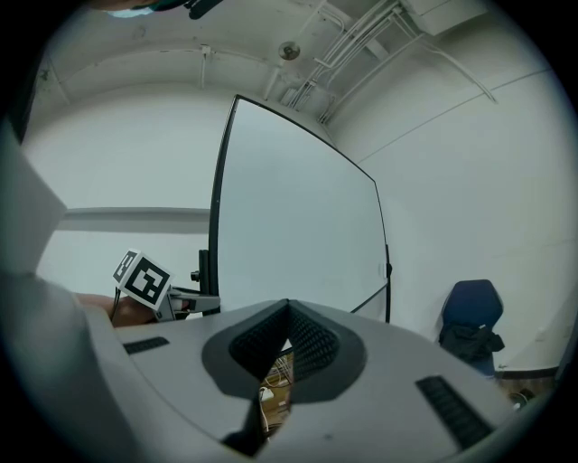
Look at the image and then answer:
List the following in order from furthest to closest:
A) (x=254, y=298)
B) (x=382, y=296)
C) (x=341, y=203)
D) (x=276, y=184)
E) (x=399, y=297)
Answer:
(x=382, y=296), (x=399, y=297), (x=341, y=203), (x=276, y=184), (x=254, y=298)

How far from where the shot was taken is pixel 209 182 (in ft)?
2.925

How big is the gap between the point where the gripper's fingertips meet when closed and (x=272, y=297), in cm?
27.8

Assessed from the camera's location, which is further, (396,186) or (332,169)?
(396,186)

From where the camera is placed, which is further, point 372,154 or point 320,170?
point 372,154

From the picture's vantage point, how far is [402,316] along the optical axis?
3.042ft

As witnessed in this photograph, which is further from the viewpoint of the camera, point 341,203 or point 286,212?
point 341,203

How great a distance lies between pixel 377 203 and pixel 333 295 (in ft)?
2.964

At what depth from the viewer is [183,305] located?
188 mm

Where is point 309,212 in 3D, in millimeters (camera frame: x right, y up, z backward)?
(69, 68, -487)

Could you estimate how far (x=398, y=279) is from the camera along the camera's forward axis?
3.352ft

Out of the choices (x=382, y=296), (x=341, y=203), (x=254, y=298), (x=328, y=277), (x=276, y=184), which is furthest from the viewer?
(x=382, y=296)

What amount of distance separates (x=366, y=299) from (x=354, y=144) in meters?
1.711

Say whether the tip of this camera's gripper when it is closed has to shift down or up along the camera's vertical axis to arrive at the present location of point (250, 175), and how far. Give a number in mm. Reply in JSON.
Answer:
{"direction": "up", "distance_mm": 209}

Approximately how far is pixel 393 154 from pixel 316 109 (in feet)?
4.242

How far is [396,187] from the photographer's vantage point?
1068 mm

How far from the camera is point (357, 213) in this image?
739 millimetres

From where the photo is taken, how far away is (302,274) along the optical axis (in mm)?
424

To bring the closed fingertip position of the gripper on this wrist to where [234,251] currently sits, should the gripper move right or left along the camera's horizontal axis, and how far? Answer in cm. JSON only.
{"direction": "left", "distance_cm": 12.6}

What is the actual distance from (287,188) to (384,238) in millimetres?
1008

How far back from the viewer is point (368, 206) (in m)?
0.881

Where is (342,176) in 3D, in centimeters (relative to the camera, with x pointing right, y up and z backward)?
(29.3, 30.2, -70.4)

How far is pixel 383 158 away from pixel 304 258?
4.675 feet

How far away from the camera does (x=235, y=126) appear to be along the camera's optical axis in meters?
0.352

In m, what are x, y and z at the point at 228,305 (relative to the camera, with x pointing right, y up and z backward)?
(-0.144, -0.172, -0.278)

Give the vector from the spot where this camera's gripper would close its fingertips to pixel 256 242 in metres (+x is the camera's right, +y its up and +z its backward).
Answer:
(-0.082, 0.022, -0.240)

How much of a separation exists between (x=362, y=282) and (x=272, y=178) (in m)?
0.682
